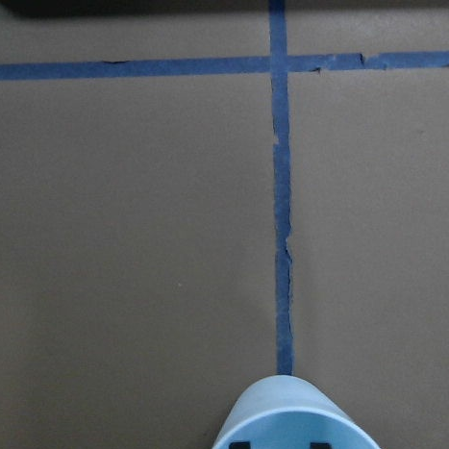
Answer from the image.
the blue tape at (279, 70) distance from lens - 257 millimetres
